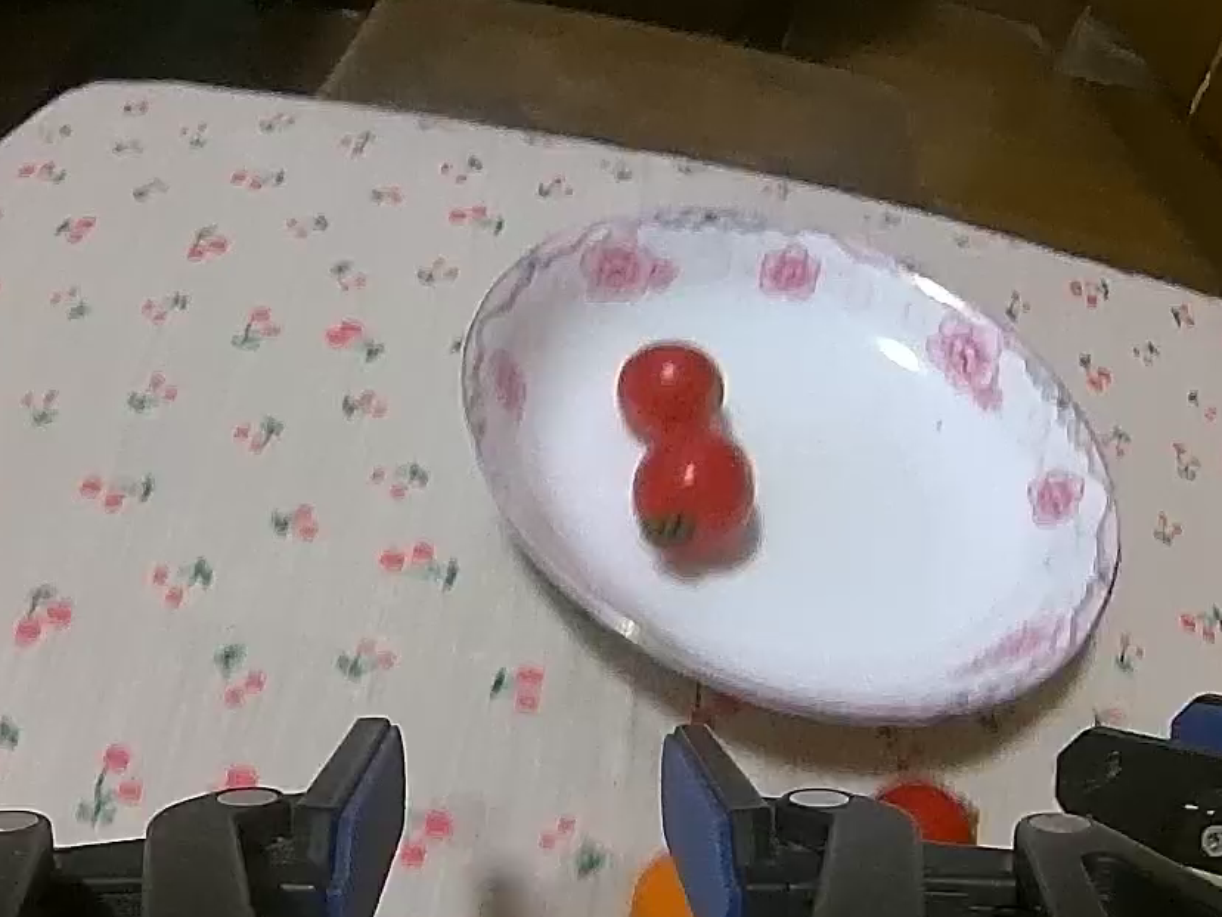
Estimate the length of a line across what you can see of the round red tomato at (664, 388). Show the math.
True size ≈ 2.9 cm
Endpoints: (618, 401), (721, 374)
Size in the image = √((721 - 618)² + (401 - 374)²) = 106 px
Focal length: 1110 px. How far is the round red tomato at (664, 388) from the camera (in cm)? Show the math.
Distance from the camera = focal length × true size / size in the image = 1110 × 2.9 / 106 = 30.4 cm
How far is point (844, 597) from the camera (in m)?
0.28
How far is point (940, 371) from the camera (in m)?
0.34
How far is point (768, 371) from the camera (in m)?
0.34
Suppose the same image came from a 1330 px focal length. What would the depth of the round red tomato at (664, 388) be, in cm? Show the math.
Distance from the camera = focal length × true size / size in the image = 1330 × 2.9 / 106 = 36.4 cm
